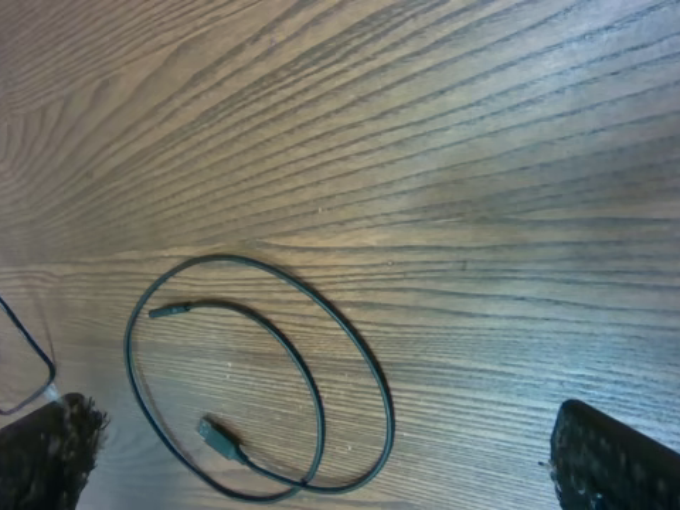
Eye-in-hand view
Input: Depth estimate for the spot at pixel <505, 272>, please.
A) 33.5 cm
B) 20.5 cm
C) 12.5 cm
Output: B)
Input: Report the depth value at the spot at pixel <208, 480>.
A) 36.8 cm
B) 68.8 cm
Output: A)
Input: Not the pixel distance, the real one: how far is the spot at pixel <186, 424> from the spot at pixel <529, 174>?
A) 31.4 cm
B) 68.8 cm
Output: A)
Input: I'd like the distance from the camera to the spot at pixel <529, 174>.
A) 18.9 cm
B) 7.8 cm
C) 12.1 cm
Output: A)
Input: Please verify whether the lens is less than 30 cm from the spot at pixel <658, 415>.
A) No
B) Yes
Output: B)
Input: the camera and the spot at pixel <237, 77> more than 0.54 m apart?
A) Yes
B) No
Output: B)
